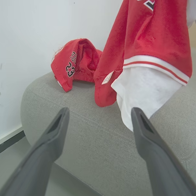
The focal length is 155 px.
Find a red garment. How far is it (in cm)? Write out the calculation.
Location: (76, 61)
Endpoints: (70, 41), (84, 80)
Size in pixels = sqrt((84 - 70)**2 + (80 - 41)**2) = 41 px
Actual size ~ 11.9 cm
Distance = focal length * actual size / size in pixels = 155 * 11.9 / 41 = 45.0 cm
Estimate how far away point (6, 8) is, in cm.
48.6
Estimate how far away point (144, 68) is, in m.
0.243
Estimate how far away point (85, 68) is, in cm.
43.5
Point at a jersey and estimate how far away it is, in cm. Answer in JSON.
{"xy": [149, 43], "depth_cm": 24.4}
